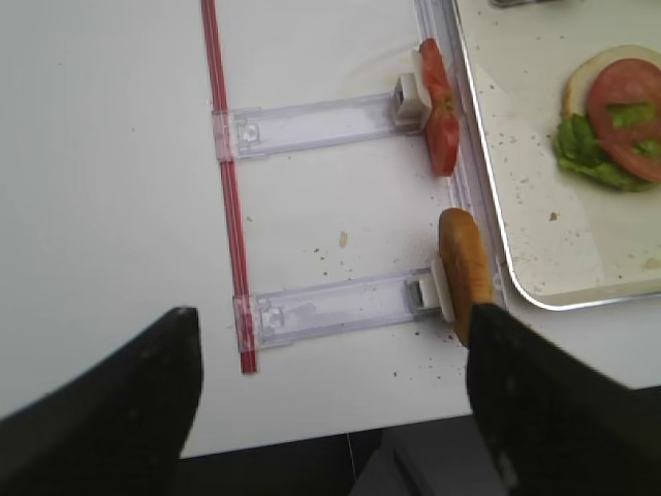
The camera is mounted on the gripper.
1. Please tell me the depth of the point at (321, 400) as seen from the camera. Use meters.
0.345 m.
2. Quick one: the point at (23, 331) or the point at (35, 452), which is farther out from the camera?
The point at (23, 331).
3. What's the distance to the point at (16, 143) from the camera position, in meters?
0.379 m.
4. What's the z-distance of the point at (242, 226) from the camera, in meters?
0.367 m.
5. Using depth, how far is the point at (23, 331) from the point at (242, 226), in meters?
0.166 m.
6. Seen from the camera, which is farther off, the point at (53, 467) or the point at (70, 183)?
The point at (70, 183).
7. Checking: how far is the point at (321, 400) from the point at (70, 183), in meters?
0.239 m.
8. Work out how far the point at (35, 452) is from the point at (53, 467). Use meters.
0.004 m.
